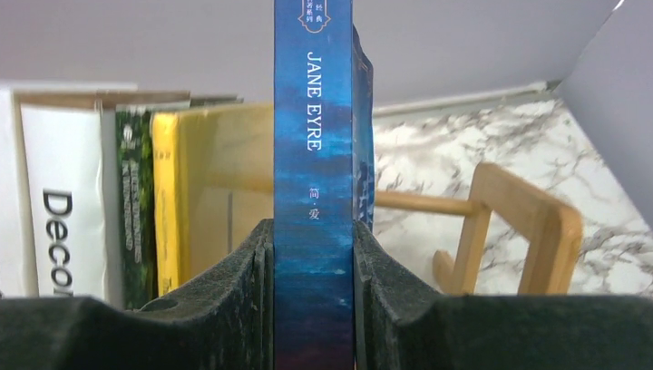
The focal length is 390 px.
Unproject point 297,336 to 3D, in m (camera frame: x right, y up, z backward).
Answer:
(-0.008, -0.044, -0.116)

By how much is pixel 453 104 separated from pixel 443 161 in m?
0.11

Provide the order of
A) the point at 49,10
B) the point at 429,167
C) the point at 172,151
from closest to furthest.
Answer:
1. the point at 172,151
2. the point at 49,10
3. the point at 429,167

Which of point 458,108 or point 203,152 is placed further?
point 458,108

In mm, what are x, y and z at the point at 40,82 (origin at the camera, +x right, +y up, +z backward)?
(-300, 107, -409)

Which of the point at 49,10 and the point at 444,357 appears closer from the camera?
the point at 444,357

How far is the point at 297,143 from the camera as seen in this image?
0.391ft

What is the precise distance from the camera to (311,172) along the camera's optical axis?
119 millimetres

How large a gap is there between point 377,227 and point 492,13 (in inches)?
11.69

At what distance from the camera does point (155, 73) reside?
0.43 meters

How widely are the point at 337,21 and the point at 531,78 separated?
0.59m

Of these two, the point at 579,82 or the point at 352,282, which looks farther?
the point at 579,82

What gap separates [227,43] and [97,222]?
0.29 metres

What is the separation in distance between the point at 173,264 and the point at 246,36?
299 millimetres

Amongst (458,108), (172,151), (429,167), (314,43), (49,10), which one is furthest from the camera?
(458,108)

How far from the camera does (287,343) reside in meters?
0.12

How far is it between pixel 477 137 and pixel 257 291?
0.52m

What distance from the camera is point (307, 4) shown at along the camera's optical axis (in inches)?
4.69

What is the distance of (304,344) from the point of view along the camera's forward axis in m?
0.12

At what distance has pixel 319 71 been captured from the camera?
0.12 m

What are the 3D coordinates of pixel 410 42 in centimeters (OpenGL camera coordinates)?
(10.4, 17.7, -48.3)

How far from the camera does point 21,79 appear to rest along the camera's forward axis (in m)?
0.40

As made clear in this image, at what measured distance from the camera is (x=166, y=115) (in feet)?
0.59
